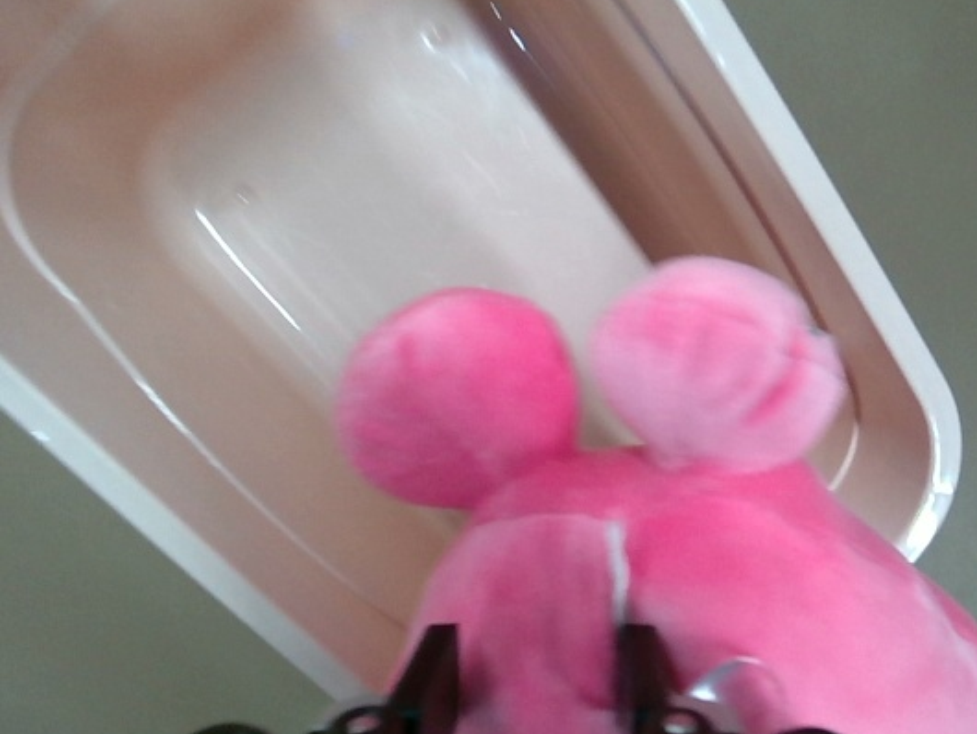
Report the distance the toy at pixel <706, 535> lies ahead of the fingertips along the gripper's heading.
Answer: Approx. 0.6 cm
Say whether I should move up or down, in my camera's view, to point at the toy at pixel <706, 535>.
Answer: Up
Does aligning the hand with the toy at pixel <706, 535> involve moving right? True or false?
Answer: True
